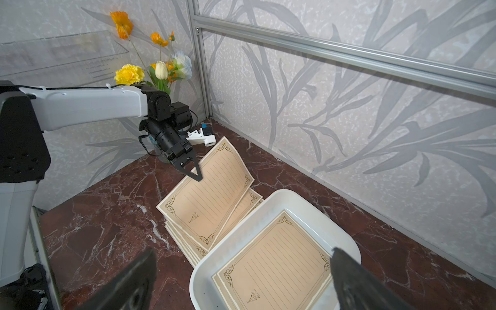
Aligning the claw with the paper at 276,274 in the gripper's own frame takes 8.3 centimetres to the right and 35.2 centimetres down.
The camera's distance to the paper at 276,274 comes out to 43.3 centimetres.
